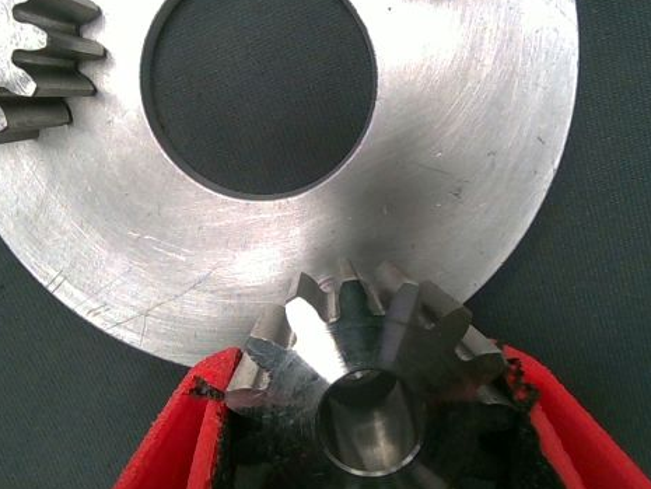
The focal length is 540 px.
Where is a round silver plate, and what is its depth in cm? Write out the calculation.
Pixel: (171, 262)
Edges: (70, 127), (569, 127)
Size in pixels = 569 − 70 = 499 px
Actual size ≈ 11.0 cm
Depth = focal length × actual size / size in pixels = 540 × 11.0 / 499 = 11.9 cm
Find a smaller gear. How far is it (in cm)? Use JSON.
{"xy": [317, 387], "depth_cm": 7.5}
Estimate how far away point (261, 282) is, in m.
0.126
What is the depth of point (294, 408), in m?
0.075
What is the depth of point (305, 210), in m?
0.123
